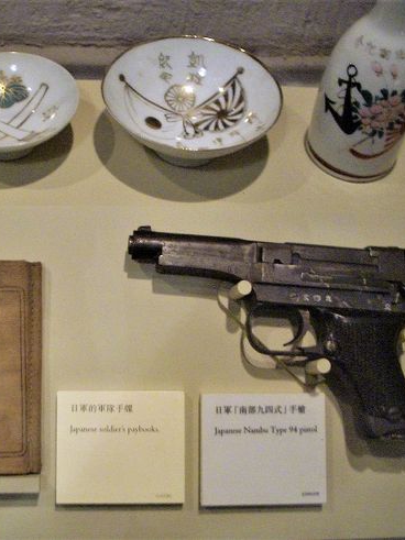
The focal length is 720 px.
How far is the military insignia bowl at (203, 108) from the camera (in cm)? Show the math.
Endpoints: (103, 100), (283, 100)
Physical size ≈ 12.3 cm
Apparent size = 283 - 103 = 180 px
Distance from the camera = focal length · physical size / apparent size = 720 · 12.3 / 180 = 49.2 cm
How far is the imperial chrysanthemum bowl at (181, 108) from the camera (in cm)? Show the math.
Endpoints: (102, 97), (283, 97)
Physical size ≈ 12.4 cm
Apparent size = 283 - 102 = 181 px
Distance from the camera = focal length · physical size / apparent size = 720 · 12.4 / 181 = 49.3 cm
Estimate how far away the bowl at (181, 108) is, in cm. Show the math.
Endpoints: (102, 97), (283, 97)
Physical size ≈ 12.4 cm
Apparent size = 283 - 102 = 181 px
Distance from the camera = focal length · physical size / apparent size = 720 · 12.4 / 181 = 49.3 cm
